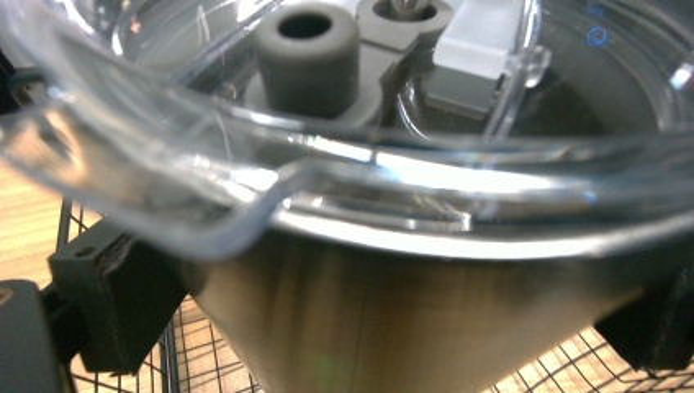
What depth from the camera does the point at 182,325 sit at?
178 millimetres

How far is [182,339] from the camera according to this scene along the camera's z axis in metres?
0.17

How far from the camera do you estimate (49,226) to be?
0.711 ft

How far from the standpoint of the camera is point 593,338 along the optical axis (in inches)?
6.73

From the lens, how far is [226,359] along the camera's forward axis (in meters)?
0.17

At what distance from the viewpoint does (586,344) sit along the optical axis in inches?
6.63
